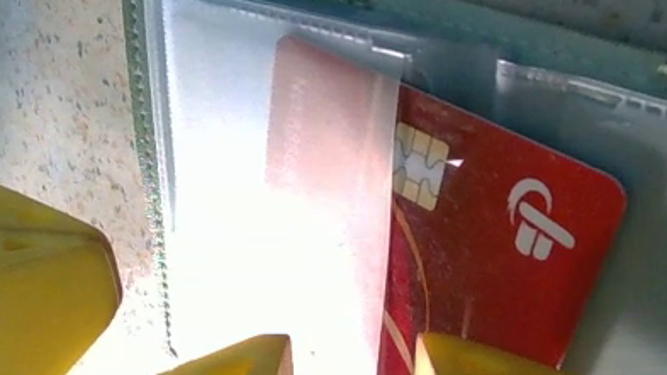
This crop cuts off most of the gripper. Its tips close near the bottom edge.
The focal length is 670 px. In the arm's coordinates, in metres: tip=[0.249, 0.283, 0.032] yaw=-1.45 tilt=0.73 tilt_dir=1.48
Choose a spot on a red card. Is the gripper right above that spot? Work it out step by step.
Red card: at (504, 224)
Going straight down, the gripper lands at: (406, 326)
Offset right in the picture ≈ 0.015 m
Offset up in the picture ≈ 0.022 m
Picture right, in the arm's axes = (cos(yaw), sin(yaw)) = (cos(-1.45), sin(-1.45)) = (0.121, -0.993)
Picture up, in the arm's axes = (-sin(yaw), cos(yaw)) = (0.993, 0.121)
Move = offset right × picture right + offset up × picture up = 0.015 × (0.121, -0.993) + 0.022 × (0.993, 0.121) = (0.024, -0.012) m
New position = tip + move = (0.249, 0.283) + (0.024, -0.012) = (0.273, 0.271) m
Length of the move = √(0.024² + (-0.012)²) = 0.027 m
Lined up (within 0.02 m)? 0.027 ≥ 0.02, so no
